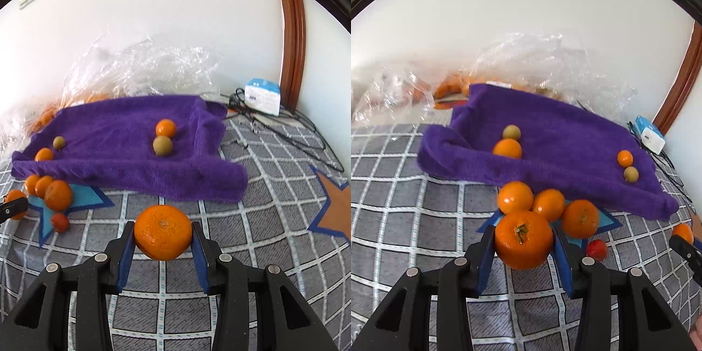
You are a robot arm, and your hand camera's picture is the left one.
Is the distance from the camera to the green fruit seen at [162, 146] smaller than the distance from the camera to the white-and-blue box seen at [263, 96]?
yes
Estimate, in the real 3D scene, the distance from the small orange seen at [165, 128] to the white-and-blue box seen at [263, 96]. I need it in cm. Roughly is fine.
26 cm
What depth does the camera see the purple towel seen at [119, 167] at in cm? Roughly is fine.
18 cm
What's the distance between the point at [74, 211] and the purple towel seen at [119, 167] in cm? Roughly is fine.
8 cm
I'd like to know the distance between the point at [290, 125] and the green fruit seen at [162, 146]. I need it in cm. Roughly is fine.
30 cm
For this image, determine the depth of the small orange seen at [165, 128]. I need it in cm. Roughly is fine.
24 cm
